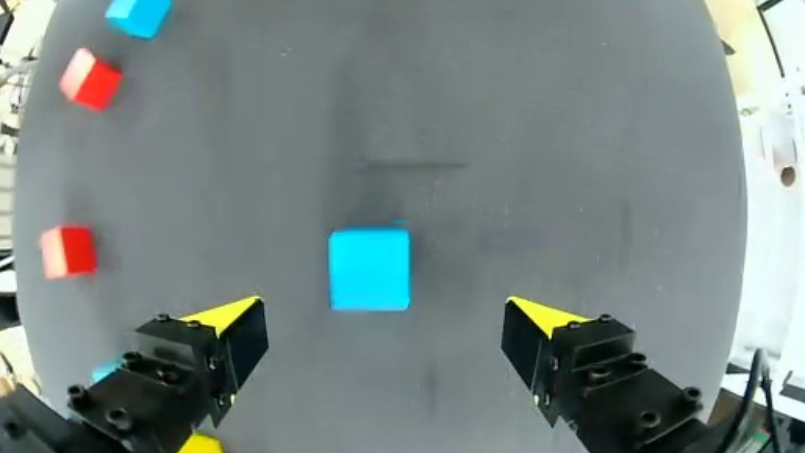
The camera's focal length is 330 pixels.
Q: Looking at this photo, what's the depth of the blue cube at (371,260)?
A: 12.5 centimetres
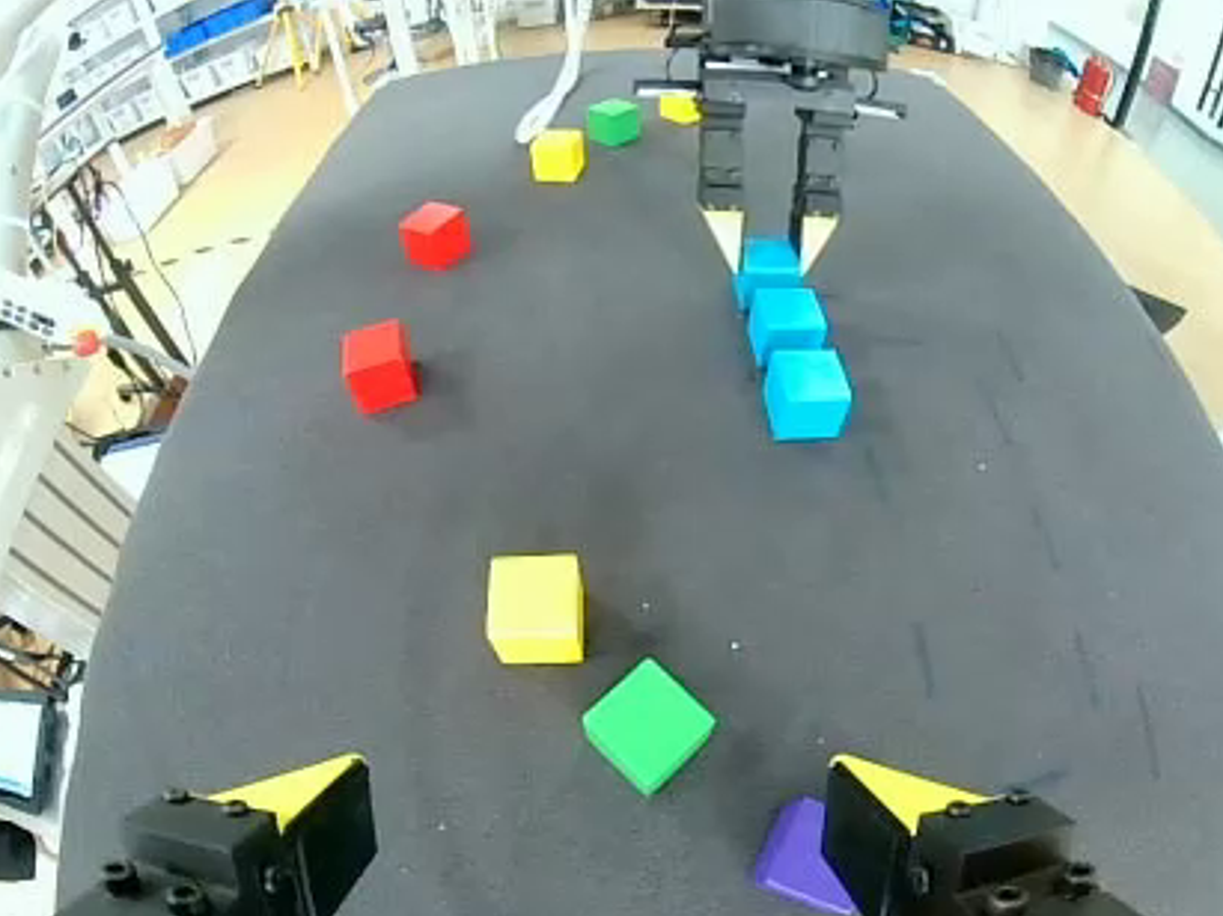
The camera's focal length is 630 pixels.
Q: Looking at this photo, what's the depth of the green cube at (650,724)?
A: 18.7 centimetres
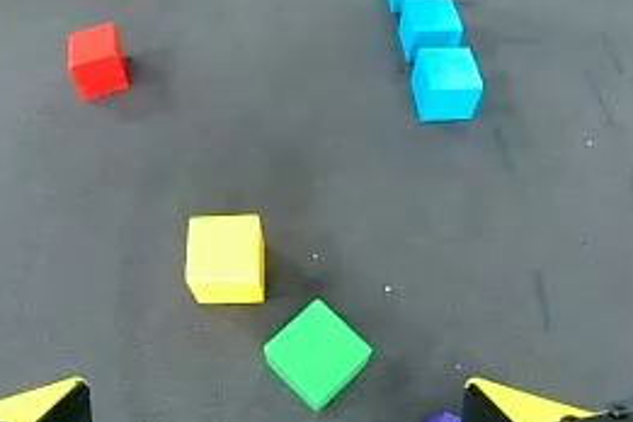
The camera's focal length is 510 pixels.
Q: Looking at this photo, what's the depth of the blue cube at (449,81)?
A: 25.1 centimetres
